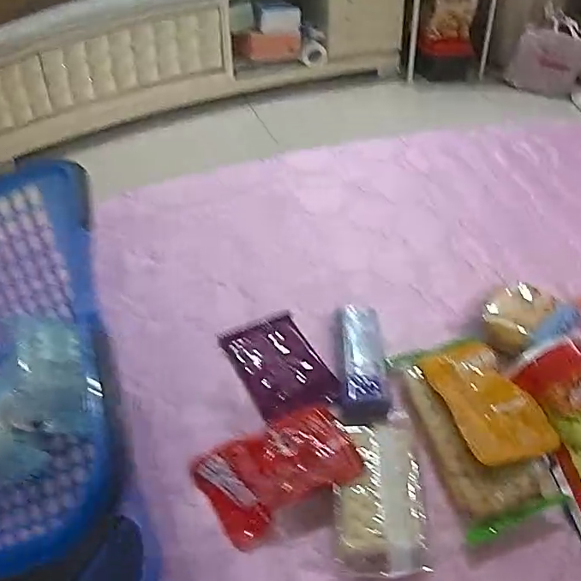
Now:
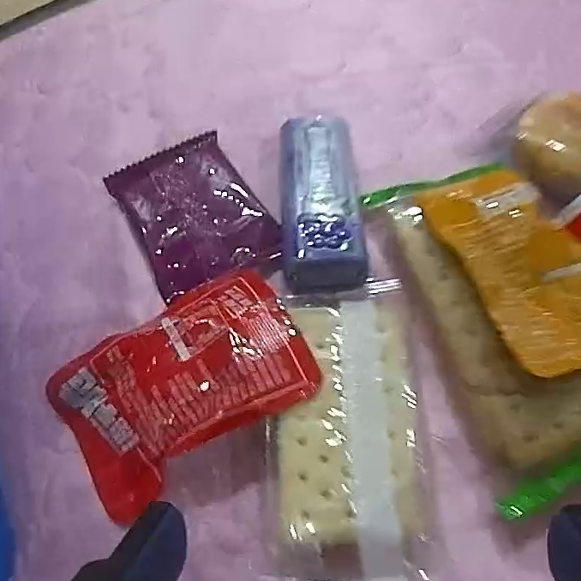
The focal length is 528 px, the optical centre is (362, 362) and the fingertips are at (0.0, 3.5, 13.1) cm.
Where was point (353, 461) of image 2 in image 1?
[383, 510]
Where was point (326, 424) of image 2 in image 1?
[367, 490]
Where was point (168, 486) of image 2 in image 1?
[274, 525]
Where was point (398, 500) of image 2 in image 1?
[409, 530]
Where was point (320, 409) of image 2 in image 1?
[363, 482]
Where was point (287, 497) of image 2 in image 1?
[346, 527]
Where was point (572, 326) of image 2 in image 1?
[510, 438]
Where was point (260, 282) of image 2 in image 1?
[326, 411]
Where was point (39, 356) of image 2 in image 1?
[179, 448]
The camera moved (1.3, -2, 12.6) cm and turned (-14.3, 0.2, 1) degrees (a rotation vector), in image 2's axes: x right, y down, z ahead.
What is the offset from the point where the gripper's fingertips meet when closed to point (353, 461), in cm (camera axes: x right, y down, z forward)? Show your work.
Match in image 1: (383, 510)
Lens distortion: small
With the camera's turn undone = (383, 510) rotated by (14.3, -0.2, -1) degrees = (382, 374)
Disparity in y = 374 - 461 = -87 px
Pixels from centre = 374 - 362 = 12 px
Depth = (focal length * move down - pixels from centre * move ahead) / disparity = (528 * (-2) - 12 * 12.6) / (-87) = (-1056 - 151.2) / (-87) = -1207.2 / (-87) = 13.9 cm
Right of the camera = (x - centre x) * depth / focal length = (353 - 362) * 13.9 / 528 = -0.2 cm
Down from the camera = (y - centre y) * depth / focal length = (461 - 362) * 13.9 / 528 = 2.6 cm
Offset = (right, down, depth) - fingertips = (-0.2, 2.6, 13.9) - (0.0, 3.5, 13.1) = (-0.2, -0.9, 0.8) cm
Between the fingers? maybe
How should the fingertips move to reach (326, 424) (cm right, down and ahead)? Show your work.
Match in image 1: (367, 490)
Lens distortion: small
With the camera's turn undone = (367, 490) rotated by (14.3, -0.2, -1) degrees = (366, 356)
Disparity in y = 356 - 424 = -68 px
Pixels from centre = 356 - 362 = -6 px
Depth = (focal length * move down - pixels from centre * move ahead) / disparity = (528 * (-2) - (-6) * 12.6) / (-68) = (-1056 - (-75.6)) / (-68) = -980.4 / (-68) = 14.4 cm
Right of the camera = (x - centre x) * depth / focal length = (326 - 362) * 14.4 / 528 = -1.0 cm
Down from the camera = (y - centre y) * depth / focal length = (424 - 362) * 14.4 / 528 = 1.7 cm
Offset = (right, down, depth) - fingertips = (-1.0, 1.7, 14.4) - (0.0, 3.5, 13.1) = (-1.0, -1.8, 1.3) cm
Between the fingers? no
